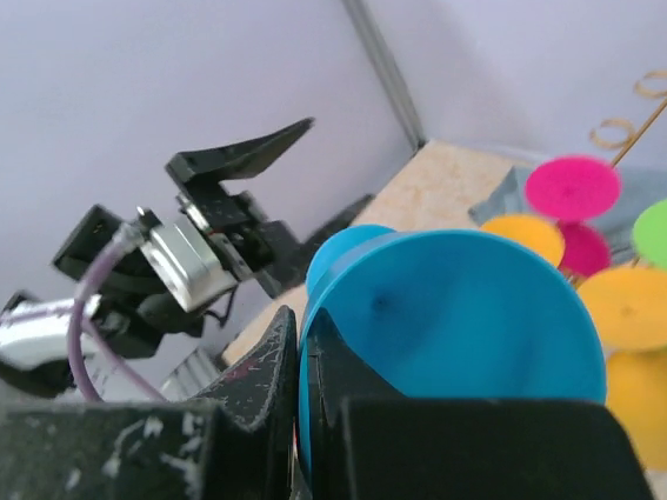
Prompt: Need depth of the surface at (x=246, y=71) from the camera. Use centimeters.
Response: 87.5

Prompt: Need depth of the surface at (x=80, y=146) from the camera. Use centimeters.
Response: 76.1

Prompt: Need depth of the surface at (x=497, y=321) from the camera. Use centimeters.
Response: 15.8

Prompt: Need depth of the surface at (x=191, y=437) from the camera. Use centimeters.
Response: 3.2

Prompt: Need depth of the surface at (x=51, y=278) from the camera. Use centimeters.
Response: 80.8

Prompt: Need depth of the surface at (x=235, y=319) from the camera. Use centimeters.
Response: 105.4

